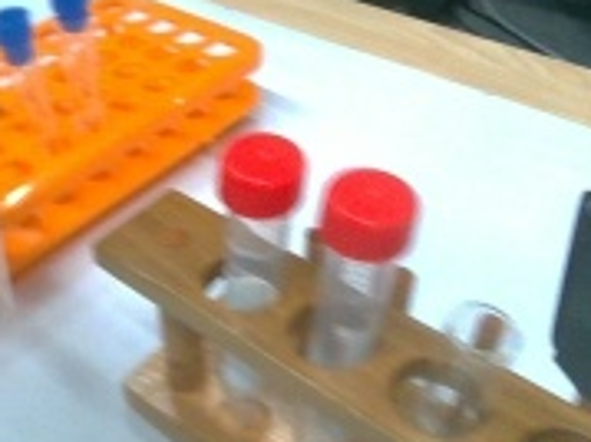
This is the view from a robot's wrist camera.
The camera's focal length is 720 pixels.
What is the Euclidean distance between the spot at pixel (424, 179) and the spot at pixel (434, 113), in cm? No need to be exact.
Just about 6 cm.

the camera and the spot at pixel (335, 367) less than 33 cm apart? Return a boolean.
True

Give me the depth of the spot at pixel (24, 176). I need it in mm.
I'd estimate 295 mm.

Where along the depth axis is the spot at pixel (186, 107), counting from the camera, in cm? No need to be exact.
About 35 cm.

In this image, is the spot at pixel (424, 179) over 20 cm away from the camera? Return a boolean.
True

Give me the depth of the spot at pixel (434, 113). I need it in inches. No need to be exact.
Maybe 16 in.

